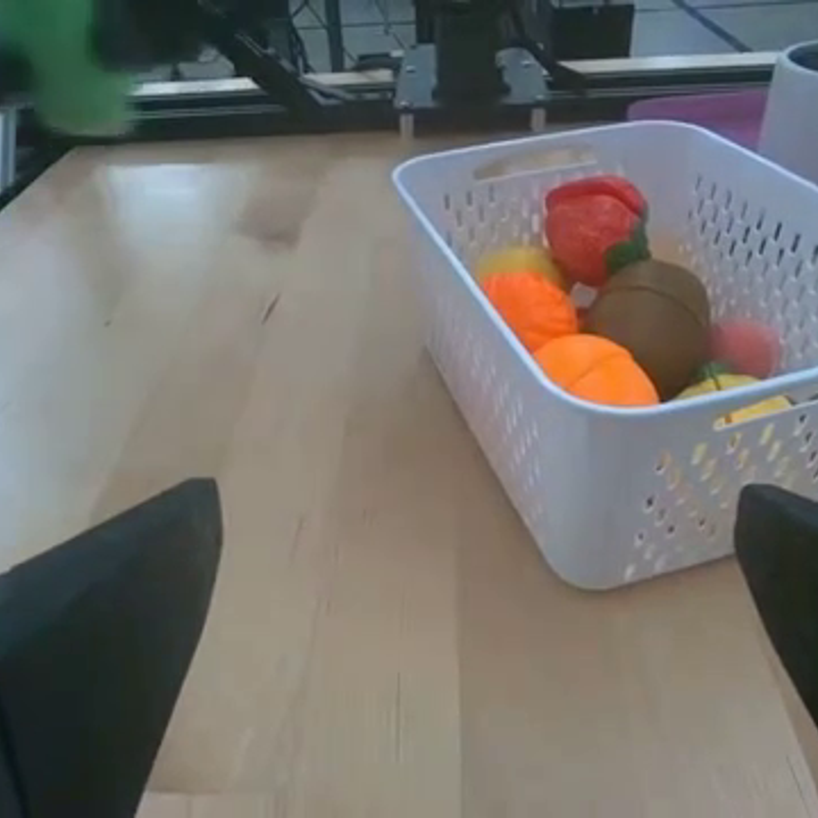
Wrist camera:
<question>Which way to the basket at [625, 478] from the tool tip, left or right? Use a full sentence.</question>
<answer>The basket lies to the gripper's right.</answer>
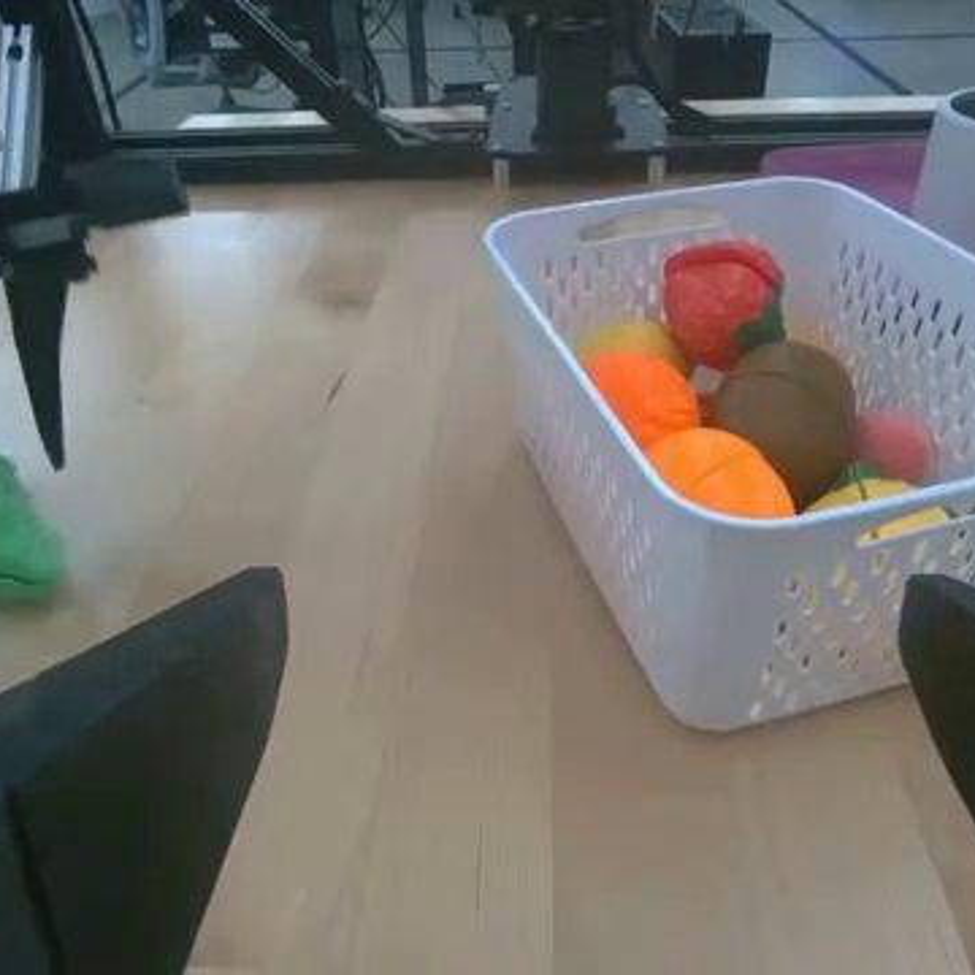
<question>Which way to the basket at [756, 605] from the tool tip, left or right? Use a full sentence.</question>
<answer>The basket lies to the gripper's right.</answer>
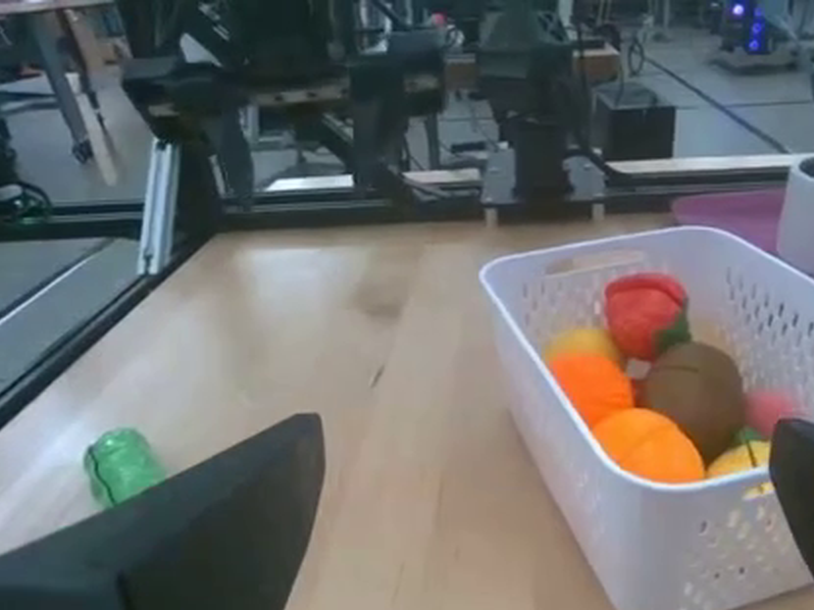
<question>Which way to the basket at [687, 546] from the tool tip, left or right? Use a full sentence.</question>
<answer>The basket lies to the gripper's right.</answer>
